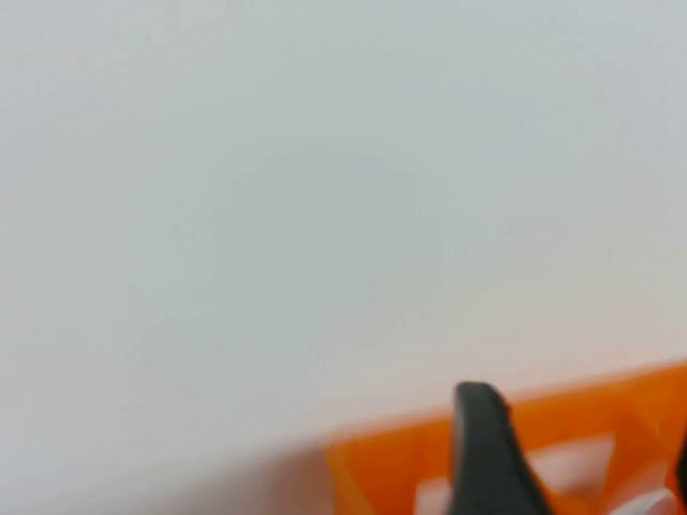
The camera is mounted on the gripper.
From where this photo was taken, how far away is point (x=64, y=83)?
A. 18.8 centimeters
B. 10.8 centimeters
A. 18.8 centimeters

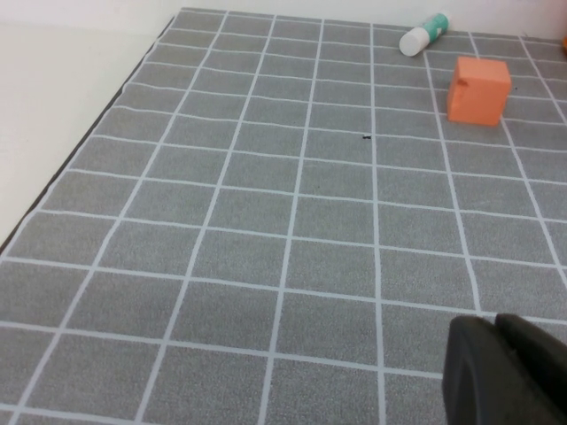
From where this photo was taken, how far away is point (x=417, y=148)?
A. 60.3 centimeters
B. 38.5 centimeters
B. 38.5 centimeters

